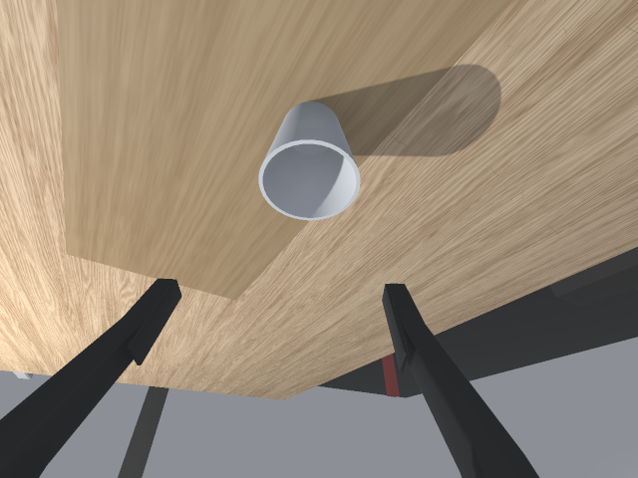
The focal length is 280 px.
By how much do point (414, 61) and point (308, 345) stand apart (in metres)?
0.63

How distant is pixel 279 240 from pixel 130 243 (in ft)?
0.68

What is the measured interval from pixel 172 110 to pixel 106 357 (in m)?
0.23

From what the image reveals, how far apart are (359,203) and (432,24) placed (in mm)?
175

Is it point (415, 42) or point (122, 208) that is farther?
point (122, 208)

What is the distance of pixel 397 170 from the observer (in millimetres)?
296

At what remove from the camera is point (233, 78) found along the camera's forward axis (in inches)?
8.91

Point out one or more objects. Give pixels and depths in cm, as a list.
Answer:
- cup (309,167): 26.7 cm

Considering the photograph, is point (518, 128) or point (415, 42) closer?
point (415, 42)

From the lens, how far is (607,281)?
1.34m

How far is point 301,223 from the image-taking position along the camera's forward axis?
0.36 m

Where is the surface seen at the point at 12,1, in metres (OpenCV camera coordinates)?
(-0.206, -0.160, 0.190)

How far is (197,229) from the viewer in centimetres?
36.6

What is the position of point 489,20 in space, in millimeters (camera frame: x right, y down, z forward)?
(120, -153, 198)

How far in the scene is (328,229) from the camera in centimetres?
36.6

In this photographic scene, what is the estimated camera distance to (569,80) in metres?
0.23

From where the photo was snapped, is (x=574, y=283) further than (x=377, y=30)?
Yes

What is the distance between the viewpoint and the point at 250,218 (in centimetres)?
35.0
